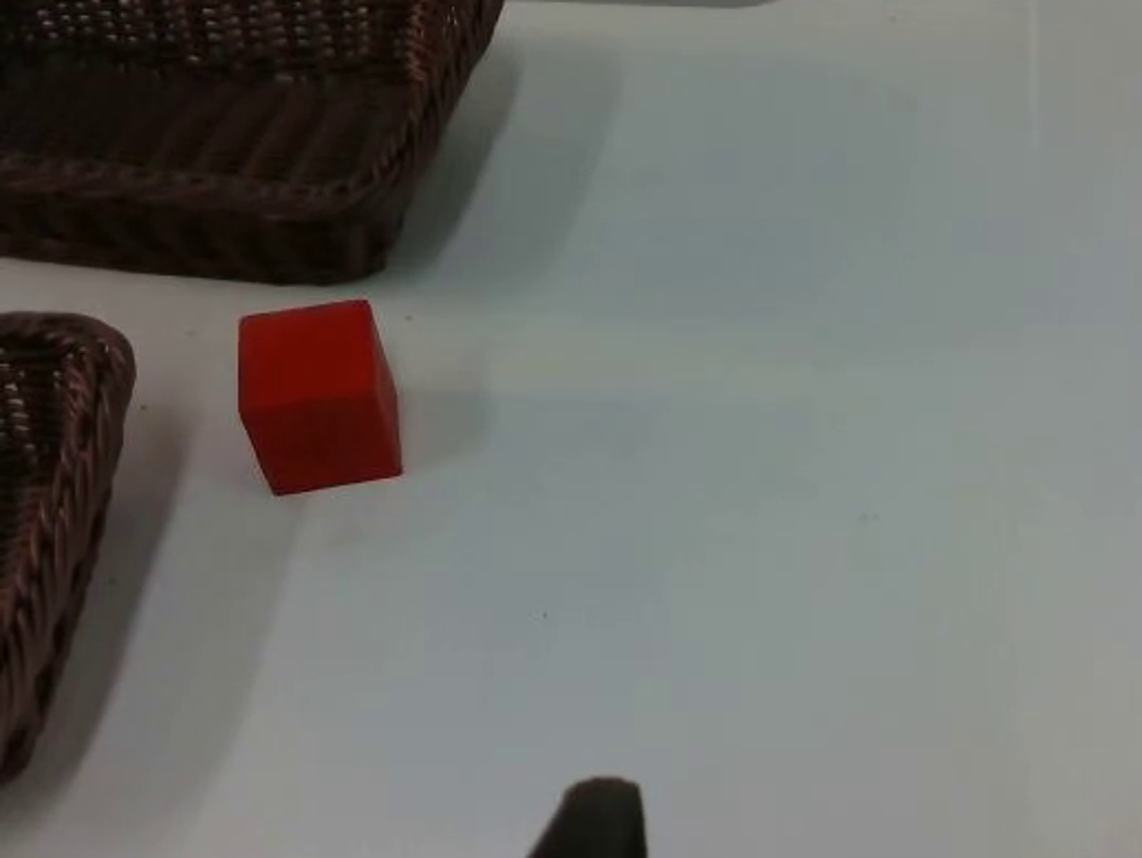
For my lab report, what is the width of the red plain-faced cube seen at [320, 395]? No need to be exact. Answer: 6 centimeters
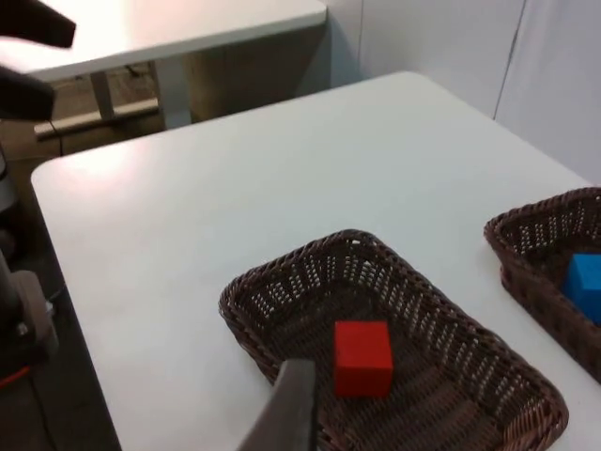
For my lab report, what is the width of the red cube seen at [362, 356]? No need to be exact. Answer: 5 centimeters
